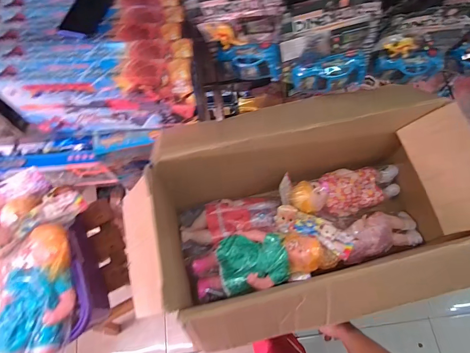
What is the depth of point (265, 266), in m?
0.741
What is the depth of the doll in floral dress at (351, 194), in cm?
85.4
